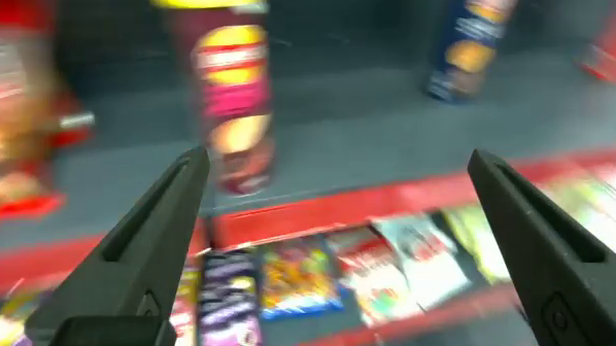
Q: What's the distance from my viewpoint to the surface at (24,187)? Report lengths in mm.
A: 354 mm
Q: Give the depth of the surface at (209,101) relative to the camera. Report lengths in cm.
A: 30.4 cm
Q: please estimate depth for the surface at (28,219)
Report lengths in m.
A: 0.353 m
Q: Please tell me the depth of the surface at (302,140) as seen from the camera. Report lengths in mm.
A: 460 mm
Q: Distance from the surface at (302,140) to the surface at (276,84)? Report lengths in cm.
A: 16.6 cm
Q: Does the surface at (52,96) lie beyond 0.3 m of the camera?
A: yes
